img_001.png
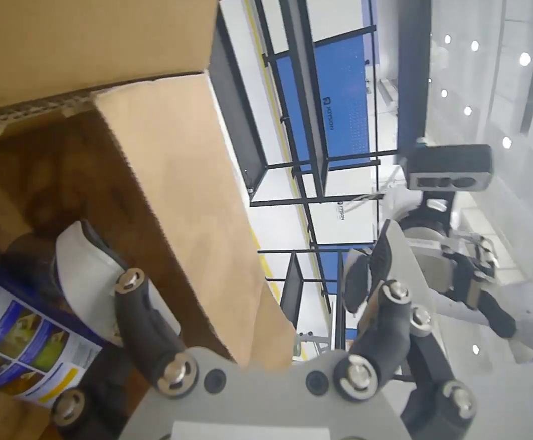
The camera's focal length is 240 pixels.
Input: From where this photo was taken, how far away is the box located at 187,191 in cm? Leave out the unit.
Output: 15
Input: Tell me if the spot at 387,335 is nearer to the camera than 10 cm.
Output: Yep
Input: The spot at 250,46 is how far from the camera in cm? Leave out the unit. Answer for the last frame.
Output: 230
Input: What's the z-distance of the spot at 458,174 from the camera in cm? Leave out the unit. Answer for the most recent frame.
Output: 20
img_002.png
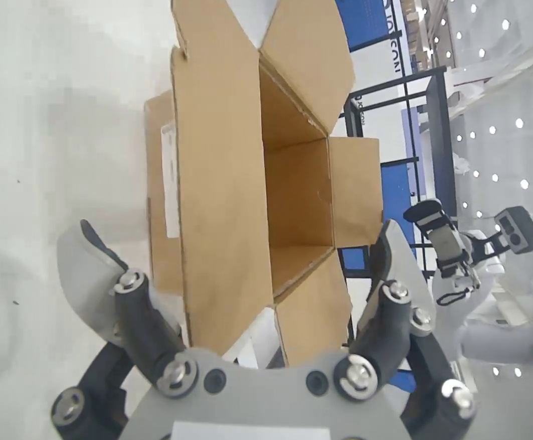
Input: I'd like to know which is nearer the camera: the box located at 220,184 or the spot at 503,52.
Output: box located at 220,184
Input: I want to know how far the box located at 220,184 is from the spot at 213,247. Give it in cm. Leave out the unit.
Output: 4
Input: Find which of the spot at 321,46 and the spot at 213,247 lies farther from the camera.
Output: spot at 321,46
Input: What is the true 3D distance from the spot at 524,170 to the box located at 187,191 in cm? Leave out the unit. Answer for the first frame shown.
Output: 581
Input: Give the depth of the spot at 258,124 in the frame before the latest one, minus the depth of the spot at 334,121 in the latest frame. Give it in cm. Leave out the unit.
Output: 208
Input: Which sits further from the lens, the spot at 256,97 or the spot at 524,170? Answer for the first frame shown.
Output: spot at 524,170
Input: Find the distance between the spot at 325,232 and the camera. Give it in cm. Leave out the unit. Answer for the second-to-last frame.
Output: 373
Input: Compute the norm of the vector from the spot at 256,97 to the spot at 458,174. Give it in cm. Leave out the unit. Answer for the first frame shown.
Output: 262
